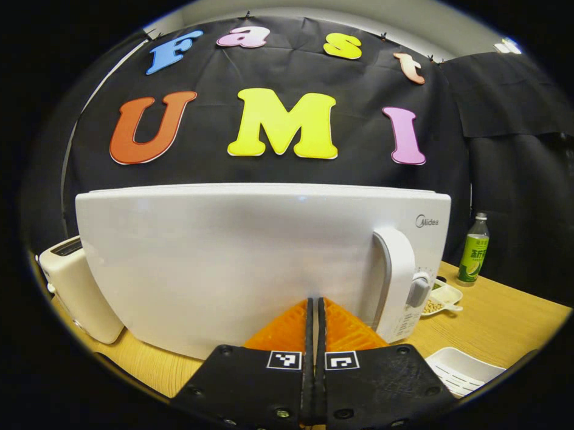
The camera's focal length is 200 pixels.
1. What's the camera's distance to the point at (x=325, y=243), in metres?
0.13
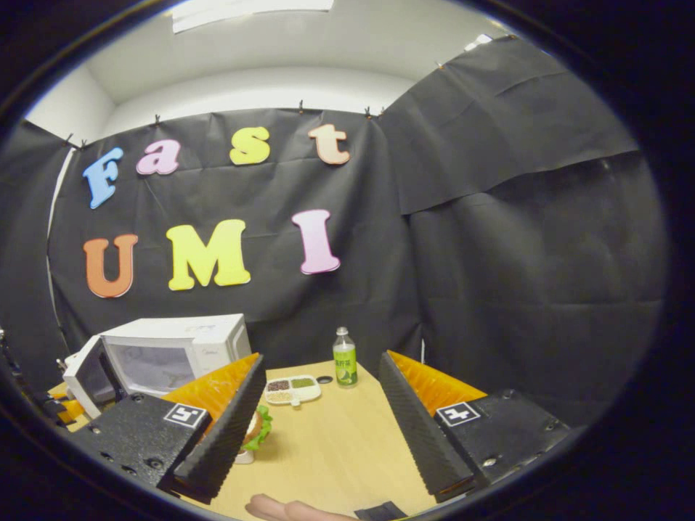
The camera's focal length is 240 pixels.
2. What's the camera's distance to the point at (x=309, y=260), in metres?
0.90
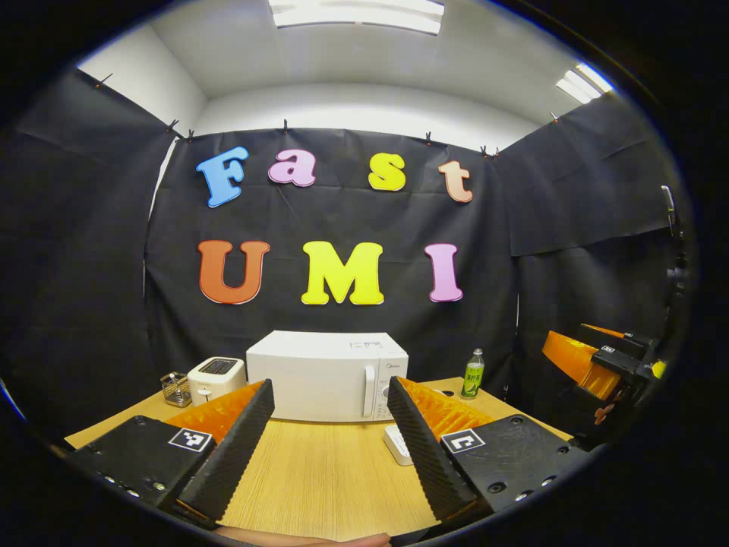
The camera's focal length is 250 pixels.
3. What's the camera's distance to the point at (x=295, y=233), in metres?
0.95
